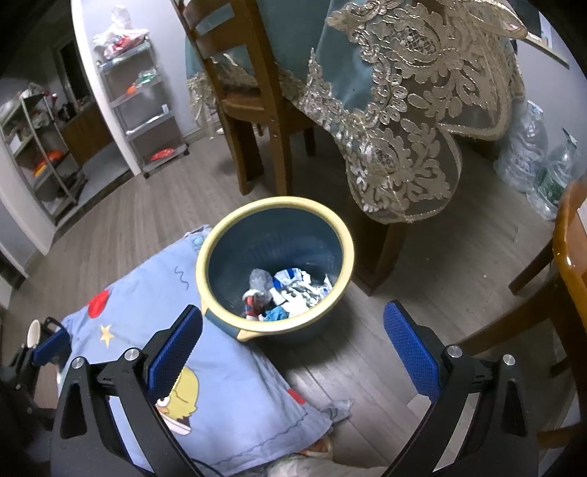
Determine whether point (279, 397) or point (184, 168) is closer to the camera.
Looking at point (279, 397) and point (184, 168), what sits nearer the lens is point (279, 397).
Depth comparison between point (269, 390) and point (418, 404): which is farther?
Of point (269, 390) and point (418, 404), the one sitting further away is point (418, 404).
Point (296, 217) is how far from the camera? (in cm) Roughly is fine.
The camera sees point (296, 217) at a depth of 44 cm.
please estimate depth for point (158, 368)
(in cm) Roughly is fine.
By my estimate, point (158, 368) is 6 cm from the camera.
